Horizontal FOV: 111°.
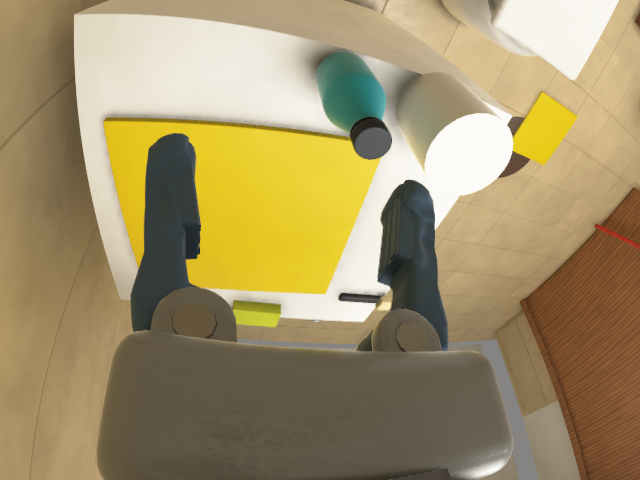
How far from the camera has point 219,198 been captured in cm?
46.7

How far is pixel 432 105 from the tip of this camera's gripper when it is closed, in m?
0.27

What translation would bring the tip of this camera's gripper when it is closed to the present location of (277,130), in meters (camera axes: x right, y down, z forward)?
(-0.044, -0.114, 0.277)

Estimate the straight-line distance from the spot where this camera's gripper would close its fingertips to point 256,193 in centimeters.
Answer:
36.0

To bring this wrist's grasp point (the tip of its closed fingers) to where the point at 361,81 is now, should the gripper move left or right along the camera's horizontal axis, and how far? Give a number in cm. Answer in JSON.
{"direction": "right", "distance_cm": 4.7}

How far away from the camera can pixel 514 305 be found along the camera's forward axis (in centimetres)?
288.7

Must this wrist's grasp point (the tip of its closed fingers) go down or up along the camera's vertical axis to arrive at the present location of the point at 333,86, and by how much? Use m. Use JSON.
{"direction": "up", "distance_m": 0.120}

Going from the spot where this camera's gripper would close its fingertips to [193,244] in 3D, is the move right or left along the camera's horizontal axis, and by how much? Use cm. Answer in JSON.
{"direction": "left", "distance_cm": 2.6}

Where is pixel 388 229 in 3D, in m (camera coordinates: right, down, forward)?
(0.024, -0.004, 0.116)

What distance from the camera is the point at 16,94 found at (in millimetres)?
332

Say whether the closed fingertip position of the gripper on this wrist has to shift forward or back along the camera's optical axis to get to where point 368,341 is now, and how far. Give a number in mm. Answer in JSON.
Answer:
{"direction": "back", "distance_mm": 41}

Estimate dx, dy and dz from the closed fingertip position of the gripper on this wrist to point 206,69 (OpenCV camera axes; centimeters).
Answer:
(-12.3, -17.5, 21.4)

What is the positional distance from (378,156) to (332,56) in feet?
0.51

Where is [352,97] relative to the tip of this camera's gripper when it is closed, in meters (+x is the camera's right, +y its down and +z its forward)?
(0.038, -0.102, 0.152)

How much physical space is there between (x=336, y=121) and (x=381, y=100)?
0.05 m

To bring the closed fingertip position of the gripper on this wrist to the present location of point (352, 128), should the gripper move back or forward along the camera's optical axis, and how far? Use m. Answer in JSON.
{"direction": "forward", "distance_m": 0.139}

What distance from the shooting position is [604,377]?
5.847 feet

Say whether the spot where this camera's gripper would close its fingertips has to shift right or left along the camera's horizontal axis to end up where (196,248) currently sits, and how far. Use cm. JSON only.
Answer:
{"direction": "left", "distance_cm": 2.6}

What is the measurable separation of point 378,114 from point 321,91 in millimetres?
77

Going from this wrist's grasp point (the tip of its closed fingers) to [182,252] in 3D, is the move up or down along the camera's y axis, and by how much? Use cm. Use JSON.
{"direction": "down", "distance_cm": 2.6}
